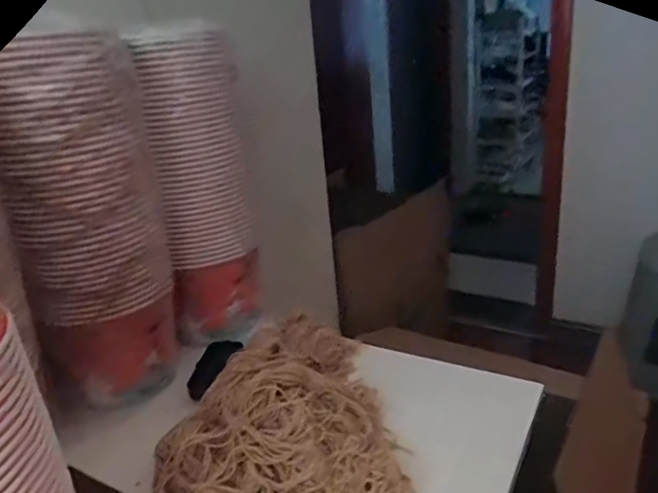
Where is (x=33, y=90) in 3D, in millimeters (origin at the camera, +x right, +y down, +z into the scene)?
(-281, -148, 508)

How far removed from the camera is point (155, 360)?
671 millimetres

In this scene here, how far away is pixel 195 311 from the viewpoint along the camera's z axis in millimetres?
770

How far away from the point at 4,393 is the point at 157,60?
0.403 metres

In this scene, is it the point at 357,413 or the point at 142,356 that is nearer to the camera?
the point at 357,413

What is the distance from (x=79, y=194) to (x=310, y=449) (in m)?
0.350

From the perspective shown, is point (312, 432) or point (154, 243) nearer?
point (312, 432)

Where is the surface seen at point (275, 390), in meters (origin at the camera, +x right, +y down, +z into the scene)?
(-0.054, 0.143, 0.533)

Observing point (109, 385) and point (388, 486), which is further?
point (109, 385)

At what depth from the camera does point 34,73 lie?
0.509 meters

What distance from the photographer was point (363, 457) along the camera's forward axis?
1.703 ft

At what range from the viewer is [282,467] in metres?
0.512

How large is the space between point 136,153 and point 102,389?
0.290 meters

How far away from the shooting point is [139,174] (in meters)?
0.614

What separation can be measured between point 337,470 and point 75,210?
37.7cm

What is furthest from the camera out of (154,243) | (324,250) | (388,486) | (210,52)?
(324,250)

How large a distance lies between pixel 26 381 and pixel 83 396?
1.029 ft

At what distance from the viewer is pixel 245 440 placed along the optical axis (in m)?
0.510

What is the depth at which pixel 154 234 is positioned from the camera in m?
0.646

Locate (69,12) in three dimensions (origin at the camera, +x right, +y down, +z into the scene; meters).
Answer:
(-0.550, -0.495, 1.134)

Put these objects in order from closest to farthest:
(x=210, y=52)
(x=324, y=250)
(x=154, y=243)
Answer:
(x=154, y=243) < (x=210, y=52) < (x=324, y=250)

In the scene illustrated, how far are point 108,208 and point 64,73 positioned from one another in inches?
5.63

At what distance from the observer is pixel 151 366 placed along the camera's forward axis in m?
0.669
